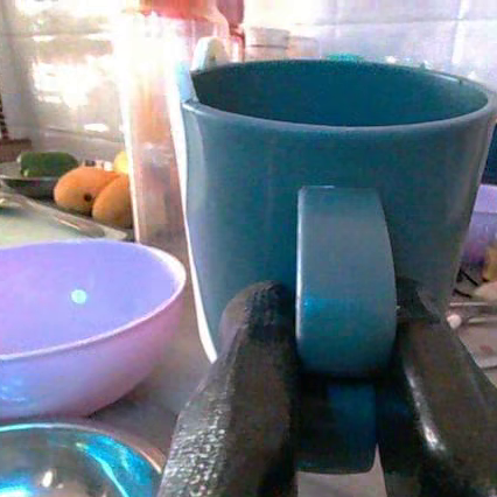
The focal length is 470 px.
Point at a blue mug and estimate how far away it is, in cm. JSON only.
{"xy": [333, 172], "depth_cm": 8.8}
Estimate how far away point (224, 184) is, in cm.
9.7
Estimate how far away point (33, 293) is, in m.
0.301
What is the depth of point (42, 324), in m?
0.296
